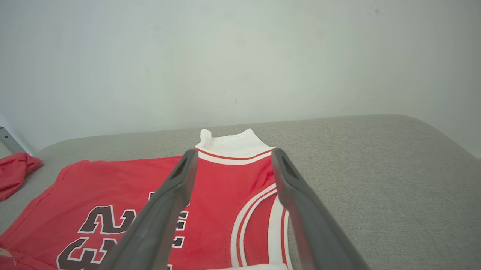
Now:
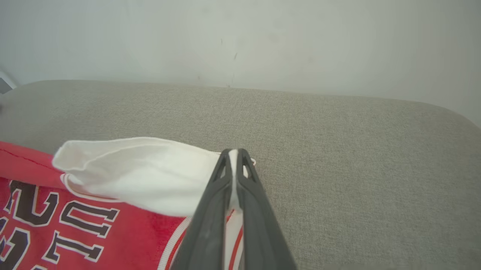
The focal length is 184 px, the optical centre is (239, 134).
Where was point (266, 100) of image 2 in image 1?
[268, 127]
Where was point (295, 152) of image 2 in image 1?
[299, 154]
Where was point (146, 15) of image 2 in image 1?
[163, 80]
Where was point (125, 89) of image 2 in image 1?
[154, 135]
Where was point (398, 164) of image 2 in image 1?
[371, 151]
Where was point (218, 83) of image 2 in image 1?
[222, 125]
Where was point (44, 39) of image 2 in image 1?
[68, 106]
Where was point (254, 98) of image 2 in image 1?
[259, 128]
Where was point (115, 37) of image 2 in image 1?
[135, 99]
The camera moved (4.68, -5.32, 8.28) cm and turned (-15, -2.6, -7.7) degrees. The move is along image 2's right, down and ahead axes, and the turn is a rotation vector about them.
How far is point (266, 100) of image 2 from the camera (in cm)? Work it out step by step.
In image 1: (268, 127)
Lens distortion: small
Without the rotation = (268, 127) rotated by (15, 2.6, 7.7) degrees = (282, 82)
Disparity in y = 82 - 100 = -18 px
Pixels from centre = 82 - 134 = -52 px
Depth = (focal length * move down - pixels from centre * move ahead) / disparity = (184 * (-5.32) - (-52) * 8.28) / (-18) = (-978.88 - (-430.56)) / (-18) = -548.32 / (-18) = 30.5 cm
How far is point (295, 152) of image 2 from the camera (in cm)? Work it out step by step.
In image 1: (299, 154)
Lens distortion: small
Without the rotation = (299, 154) rotated by (15, 2.6, 7.7) degrees = (308, 114)
Disparity in y = 114 - 152 = -38 px
Pixels from centre = 114 - 134 = -20 px
Depth = (focal length * move down - pixels from centre * move ahead) / disparity = (184 * (-5.32) - (-20) * 8.28) / (-38) = (-978.88 - (-165.6)) / (-38) = -813.28 / (-38) = 21.4 cm
